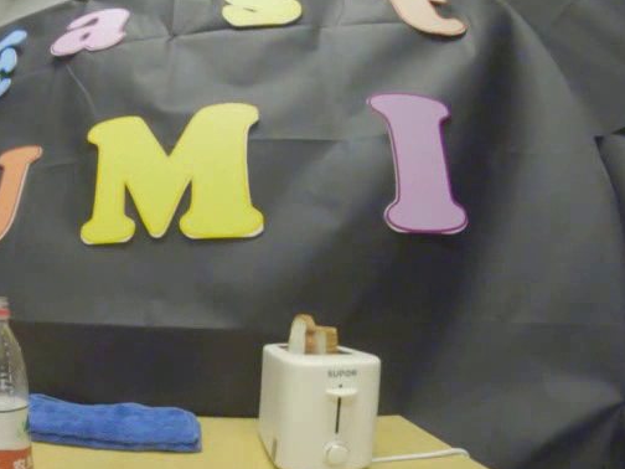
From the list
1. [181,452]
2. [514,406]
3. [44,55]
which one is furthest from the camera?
[44,55]

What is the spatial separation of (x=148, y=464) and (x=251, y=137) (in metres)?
0.633

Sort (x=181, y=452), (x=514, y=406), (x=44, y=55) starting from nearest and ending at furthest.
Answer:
(x=181, y=452)
(x=514, y=406)
(x=44, y=55)

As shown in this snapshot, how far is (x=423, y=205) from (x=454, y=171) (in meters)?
0.104

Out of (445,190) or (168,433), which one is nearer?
(168,433)

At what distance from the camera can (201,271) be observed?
0.669 m

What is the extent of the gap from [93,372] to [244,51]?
32.31 inches

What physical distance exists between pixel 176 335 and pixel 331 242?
1.027ft

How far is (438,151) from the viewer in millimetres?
719

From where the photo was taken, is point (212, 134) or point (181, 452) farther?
point (212, 134)

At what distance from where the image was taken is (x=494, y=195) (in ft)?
2.286

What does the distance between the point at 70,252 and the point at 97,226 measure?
78 mm

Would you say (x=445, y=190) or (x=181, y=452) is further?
(x=445, y=190)

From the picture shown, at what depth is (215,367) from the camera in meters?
0.630

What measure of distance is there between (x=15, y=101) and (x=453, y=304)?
1.112 m

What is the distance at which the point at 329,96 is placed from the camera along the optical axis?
77.2 centimetres

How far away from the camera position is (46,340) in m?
0.616

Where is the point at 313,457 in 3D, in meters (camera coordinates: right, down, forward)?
(0.014, 0.266, 0.384)

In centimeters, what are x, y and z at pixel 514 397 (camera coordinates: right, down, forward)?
(37.9, 27.7, 61.3)

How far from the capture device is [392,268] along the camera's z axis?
67.1 cm

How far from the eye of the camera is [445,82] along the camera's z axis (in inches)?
30.21

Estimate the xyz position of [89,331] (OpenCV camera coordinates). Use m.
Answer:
(-0.390, 0.183, 0.625)

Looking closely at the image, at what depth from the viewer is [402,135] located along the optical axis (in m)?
0.729
